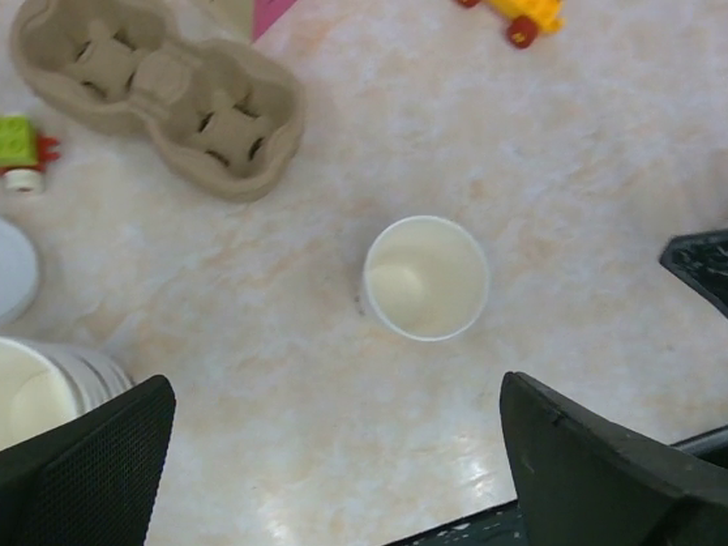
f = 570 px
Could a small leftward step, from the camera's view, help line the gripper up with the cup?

no

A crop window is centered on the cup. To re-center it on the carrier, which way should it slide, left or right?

left

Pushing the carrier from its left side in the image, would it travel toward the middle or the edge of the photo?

the middle

